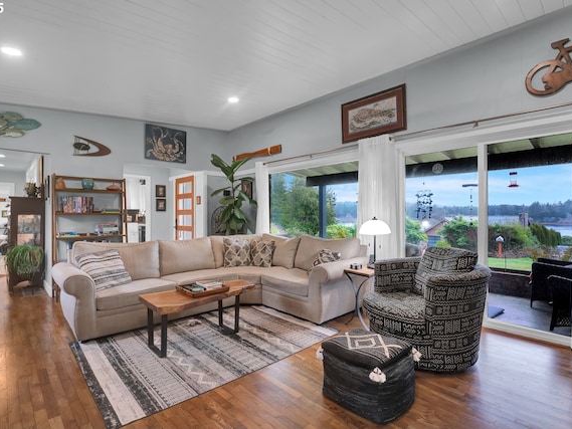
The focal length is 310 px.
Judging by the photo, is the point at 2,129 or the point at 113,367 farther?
the point at 2,129

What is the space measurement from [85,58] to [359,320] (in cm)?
405

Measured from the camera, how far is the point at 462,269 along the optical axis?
2.54 meters

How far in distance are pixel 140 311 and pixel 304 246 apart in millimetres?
2142

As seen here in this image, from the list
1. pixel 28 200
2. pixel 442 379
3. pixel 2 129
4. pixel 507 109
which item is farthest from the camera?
pixel 28 200

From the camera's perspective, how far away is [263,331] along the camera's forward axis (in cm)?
316

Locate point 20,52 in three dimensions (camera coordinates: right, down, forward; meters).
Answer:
(-2.60, -1.59, 2.96)

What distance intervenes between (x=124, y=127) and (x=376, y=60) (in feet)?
14.0

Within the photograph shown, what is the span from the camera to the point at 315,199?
5.11m

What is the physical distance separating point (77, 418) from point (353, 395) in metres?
1.65

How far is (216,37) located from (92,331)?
2.98 meters

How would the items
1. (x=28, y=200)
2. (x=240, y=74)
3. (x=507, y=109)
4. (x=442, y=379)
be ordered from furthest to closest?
(x=28, y=200) > (x=240, y=74) > (x=507, y=109) > (x=442, y=379)

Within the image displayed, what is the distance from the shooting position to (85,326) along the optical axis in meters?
2.81

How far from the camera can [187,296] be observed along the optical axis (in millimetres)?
2817

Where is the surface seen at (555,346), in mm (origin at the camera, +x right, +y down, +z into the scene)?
(2396, 1172, 2792)

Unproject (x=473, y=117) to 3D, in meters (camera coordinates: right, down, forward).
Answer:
(1.94, -1.01, 3.23)

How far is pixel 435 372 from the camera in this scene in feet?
7.69

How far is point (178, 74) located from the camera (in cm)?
358

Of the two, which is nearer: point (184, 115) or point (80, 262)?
point (80, 262)

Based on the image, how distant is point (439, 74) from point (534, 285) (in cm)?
242

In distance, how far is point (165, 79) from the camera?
371 cm

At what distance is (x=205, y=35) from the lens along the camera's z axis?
280cm

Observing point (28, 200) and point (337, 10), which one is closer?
point (337, 10)
